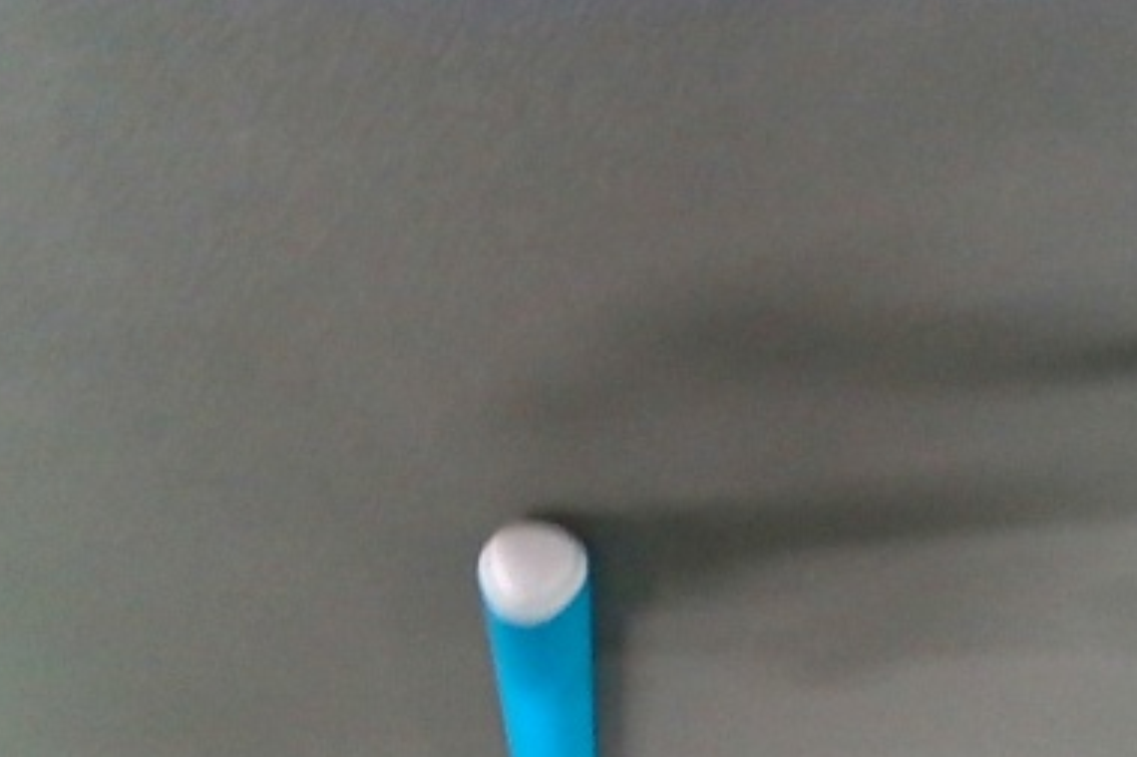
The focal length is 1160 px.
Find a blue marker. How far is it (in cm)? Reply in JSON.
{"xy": [534, 569], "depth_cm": 15.8}
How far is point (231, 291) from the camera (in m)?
0.133
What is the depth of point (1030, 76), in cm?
10.3
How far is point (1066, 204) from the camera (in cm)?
11.4
